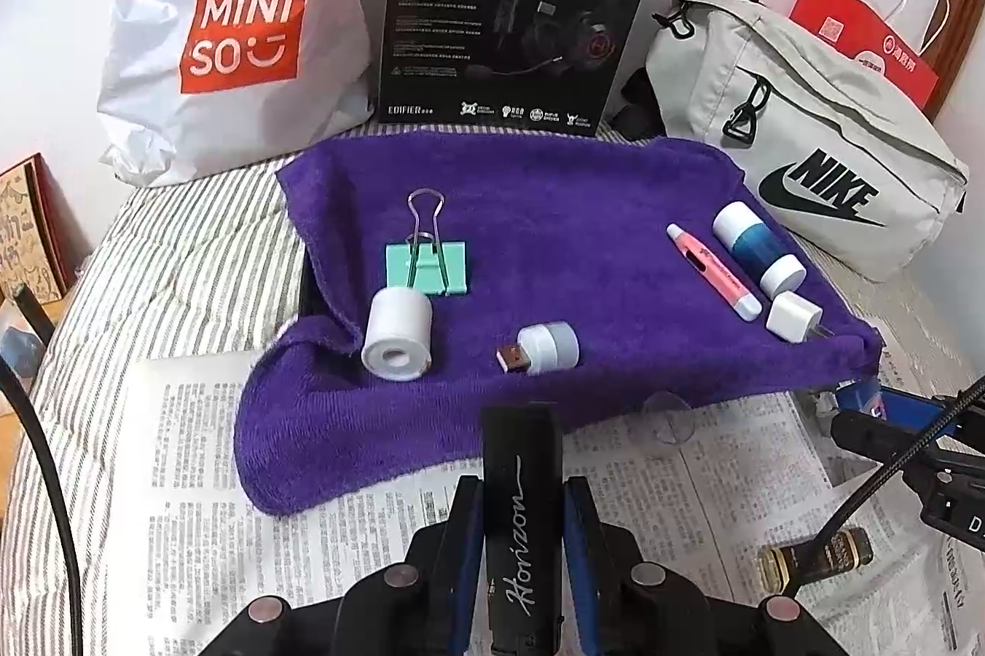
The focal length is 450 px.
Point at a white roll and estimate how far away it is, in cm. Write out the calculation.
Position in the image: (396, 352)
Edge pixels: (366, 333), (429, 334)
Size in pixels = √((429 - 366)² + (334 - 333)²) = 63 px
Physical size ≈ 2.7 cm
Depth = focal length · physical size / size in pixels = 450 · 2.7 / 63 = 19.3 cm
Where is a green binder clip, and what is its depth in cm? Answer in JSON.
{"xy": [433, 266], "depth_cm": 22.1}
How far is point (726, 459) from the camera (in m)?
0.209
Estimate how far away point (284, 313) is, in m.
0.211
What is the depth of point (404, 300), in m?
0.187
